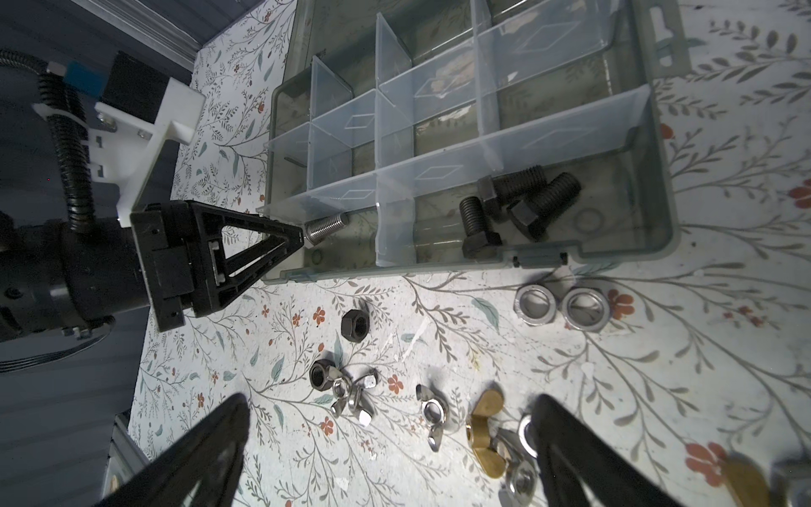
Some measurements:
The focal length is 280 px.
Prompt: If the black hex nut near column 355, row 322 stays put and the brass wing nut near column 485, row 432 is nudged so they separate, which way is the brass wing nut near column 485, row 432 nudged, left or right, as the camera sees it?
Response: right

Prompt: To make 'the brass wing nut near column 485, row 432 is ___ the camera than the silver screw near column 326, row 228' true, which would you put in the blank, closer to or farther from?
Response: closer to

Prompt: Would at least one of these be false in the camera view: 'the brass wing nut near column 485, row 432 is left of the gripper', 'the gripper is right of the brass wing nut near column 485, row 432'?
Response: yes

